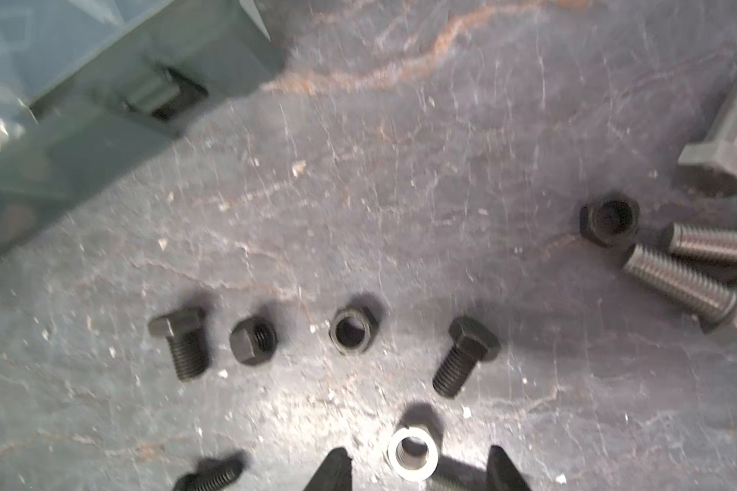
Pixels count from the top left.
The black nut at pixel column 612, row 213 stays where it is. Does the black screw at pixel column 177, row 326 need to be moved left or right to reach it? right
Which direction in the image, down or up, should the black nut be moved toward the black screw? down
